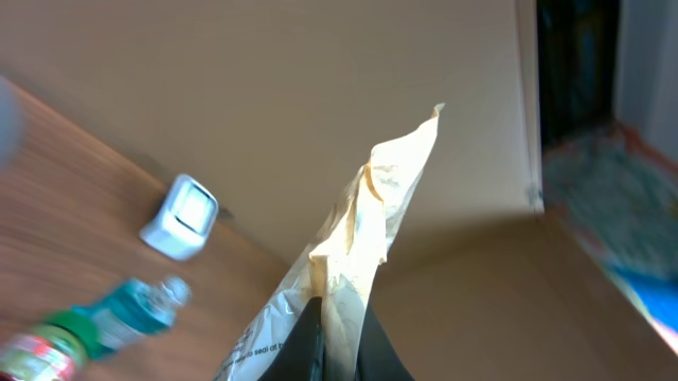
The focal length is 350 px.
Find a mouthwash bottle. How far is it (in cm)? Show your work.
Location: (132, 313)
Edge pixels: (97, 327), (188, 286)
Span in pixels = √((188 − 97)² + (327 − 286)²) = 100 px
Real span ≈ 12.1 cm
Distance = focal length × real span / span in pixels = 350 × 12.1 / 100 = 42.4 cm
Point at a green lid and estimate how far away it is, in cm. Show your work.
Location: (67, 319)
Edge pixels: (56, 313), (97, 343)
Span in pixels = √((97 − 56)² + (343 − 313)²) = 51 px
Real span ≈ 5.6 cm
Distance = focal length × real span / span in pixels = 350 × 5.6 / 51 = 38.4 cm
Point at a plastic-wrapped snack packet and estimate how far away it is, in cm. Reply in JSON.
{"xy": [333, 270], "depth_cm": 7.9}
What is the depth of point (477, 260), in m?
1.097
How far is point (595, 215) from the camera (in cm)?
268.5
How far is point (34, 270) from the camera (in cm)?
42.2
